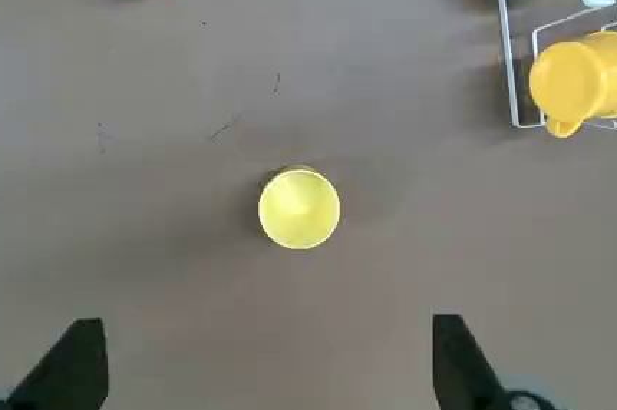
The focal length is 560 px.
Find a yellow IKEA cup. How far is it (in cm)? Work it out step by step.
Pixel: (587, 78)
Edge pixels: (576, 40), (605, 117)
Size in the image = √((605 - 576)² + (117 - 40)²) = 82 px
Physical size ≈ 6.6 cm
Depth = focal length · physical size / size in the image = 560 · 6.6 / 82 = 45.1 cm
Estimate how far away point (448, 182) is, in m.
0.599
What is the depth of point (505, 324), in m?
0.617
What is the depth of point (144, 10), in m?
0.574
